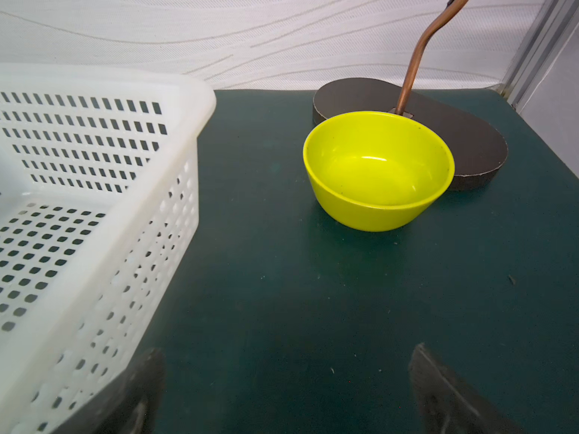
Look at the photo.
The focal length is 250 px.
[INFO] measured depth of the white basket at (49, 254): 21.6 cm
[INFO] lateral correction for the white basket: Left: 20.0 cm
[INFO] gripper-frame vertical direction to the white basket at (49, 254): Down
